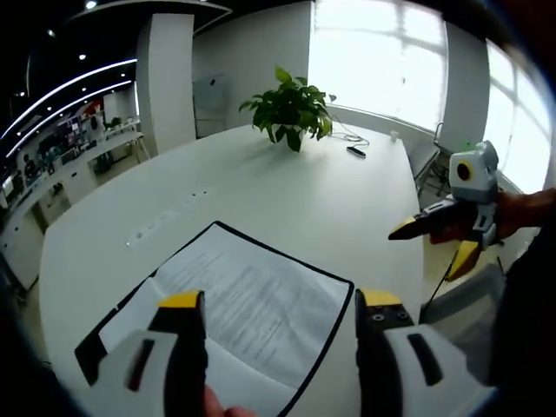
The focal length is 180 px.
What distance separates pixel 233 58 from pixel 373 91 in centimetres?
215.9

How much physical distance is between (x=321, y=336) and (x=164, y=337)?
222 mm

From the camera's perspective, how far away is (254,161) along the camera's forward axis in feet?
2.280

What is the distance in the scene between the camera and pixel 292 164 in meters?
0.675

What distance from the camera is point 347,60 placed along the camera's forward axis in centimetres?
157.2

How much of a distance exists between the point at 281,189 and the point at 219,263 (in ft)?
0.956

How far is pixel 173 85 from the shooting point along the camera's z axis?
184.2cm

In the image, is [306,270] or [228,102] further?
[228,102]

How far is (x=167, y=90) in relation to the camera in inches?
71.31

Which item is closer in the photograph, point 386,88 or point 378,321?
point 378,321

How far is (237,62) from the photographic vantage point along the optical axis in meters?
2.130

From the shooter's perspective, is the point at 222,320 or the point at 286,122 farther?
the point at 286,122

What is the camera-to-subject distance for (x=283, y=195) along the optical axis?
1.645 feet

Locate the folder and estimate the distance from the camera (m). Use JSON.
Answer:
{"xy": [252, 305], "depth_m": 0.242}

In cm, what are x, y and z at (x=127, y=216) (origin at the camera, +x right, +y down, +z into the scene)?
(-44.8, 2.4, 39.8)

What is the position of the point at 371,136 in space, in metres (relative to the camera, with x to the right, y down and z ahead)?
(0.729, -0.575, 1.261)

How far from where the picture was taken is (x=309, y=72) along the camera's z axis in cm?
187.7

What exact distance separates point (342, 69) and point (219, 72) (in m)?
2.002
